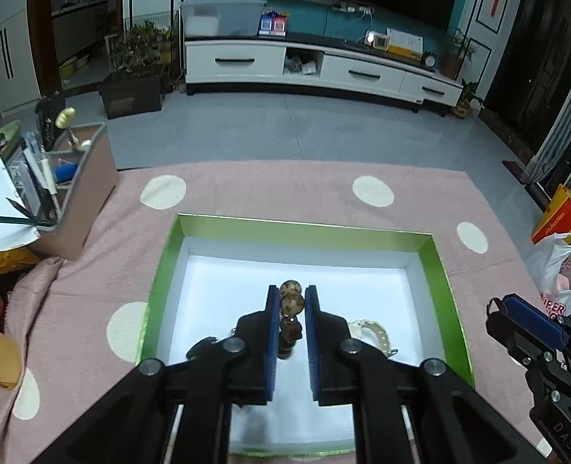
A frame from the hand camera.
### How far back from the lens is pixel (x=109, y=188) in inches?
~13.7 inches

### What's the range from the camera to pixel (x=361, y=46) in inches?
~59.2 inches

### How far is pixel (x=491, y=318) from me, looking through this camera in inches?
~4.9 inches

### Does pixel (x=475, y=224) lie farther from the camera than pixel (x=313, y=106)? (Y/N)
N

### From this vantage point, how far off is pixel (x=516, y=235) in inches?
~42.3 inches

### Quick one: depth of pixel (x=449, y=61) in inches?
~62.0 inches

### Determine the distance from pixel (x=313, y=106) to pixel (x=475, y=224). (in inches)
~55.6 inches

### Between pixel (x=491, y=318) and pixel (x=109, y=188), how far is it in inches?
~18.3 inches

